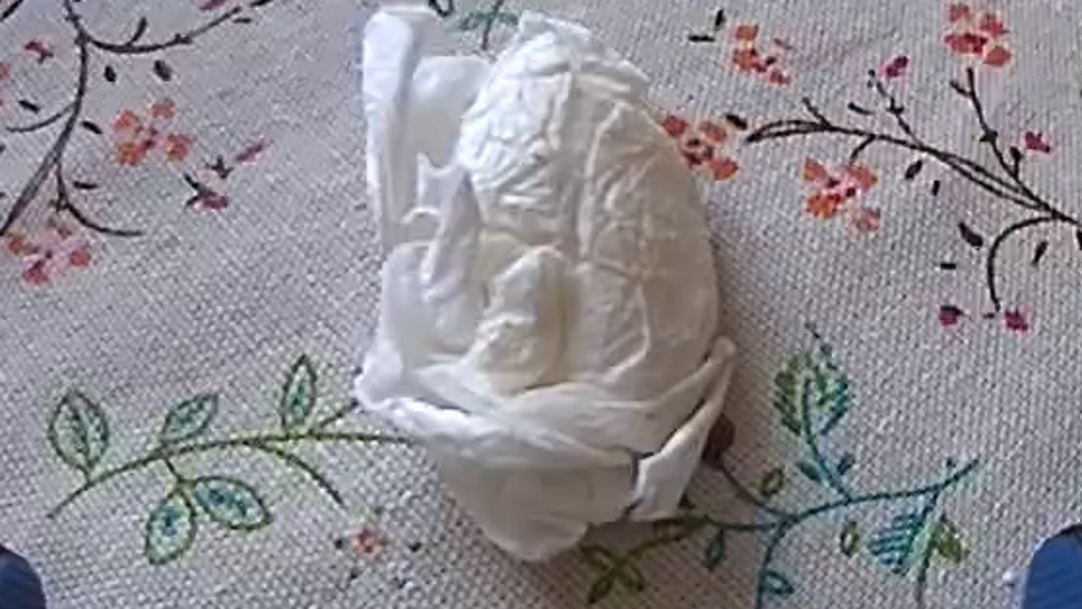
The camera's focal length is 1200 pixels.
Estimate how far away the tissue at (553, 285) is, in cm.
12.1
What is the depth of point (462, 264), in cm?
11.7
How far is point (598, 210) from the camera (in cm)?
11.9
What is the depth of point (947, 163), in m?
0.141
